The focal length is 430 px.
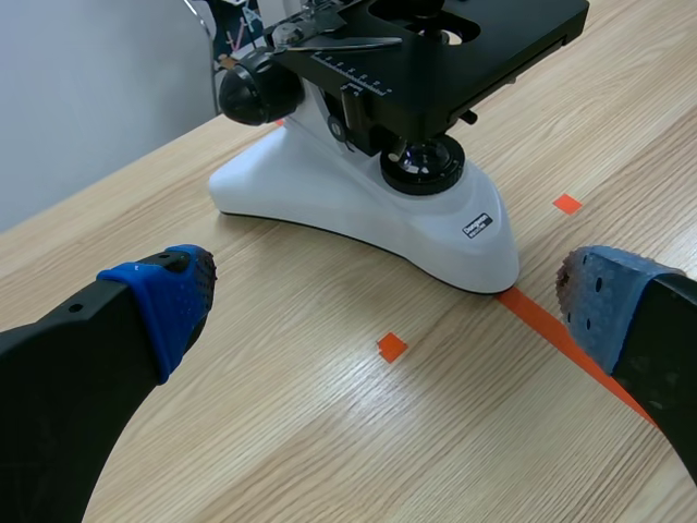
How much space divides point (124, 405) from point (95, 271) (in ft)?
1.292

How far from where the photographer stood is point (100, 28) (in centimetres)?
112.9

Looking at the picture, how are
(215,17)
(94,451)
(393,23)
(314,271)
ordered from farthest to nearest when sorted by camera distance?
(215,17) → (314,271) → (393,23) → (94,451)

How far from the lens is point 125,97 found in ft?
4.100

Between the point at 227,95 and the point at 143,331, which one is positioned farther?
the point at 227,95

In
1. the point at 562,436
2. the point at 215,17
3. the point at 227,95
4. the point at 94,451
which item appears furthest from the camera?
the point at 215,17

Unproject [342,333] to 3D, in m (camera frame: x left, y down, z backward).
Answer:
(0.008, 0.052, -0.342)

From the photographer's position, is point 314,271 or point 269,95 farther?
point 314,271

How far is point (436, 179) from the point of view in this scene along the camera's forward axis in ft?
1.031

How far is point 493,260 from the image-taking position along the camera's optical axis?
319mm

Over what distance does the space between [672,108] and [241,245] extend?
0.469 meters

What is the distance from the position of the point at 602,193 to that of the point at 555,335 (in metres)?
0.161

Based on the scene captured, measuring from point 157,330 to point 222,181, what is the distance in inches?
13.14

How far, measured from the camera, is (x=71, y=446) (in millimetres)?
71

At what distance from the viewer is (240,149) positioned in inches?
19.75

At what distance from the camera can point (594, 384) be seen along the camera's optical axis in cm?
29.4

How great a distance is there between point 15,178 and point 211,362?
1.147 m

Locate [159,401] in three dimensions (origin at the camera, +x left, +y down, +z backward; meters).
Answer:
(0.149, 0.102, -0.329)

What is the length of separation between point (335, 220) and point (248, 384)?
0.495 feet

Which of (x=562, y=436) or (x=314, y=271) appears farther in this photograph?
(x=314, y=271)

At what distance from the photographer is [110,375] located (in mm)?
80

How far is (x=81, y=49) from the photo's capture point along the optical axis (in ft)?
3.652

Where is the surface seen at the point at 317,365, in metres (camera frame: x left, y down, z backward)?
(0.027, 0.074, -0.330)
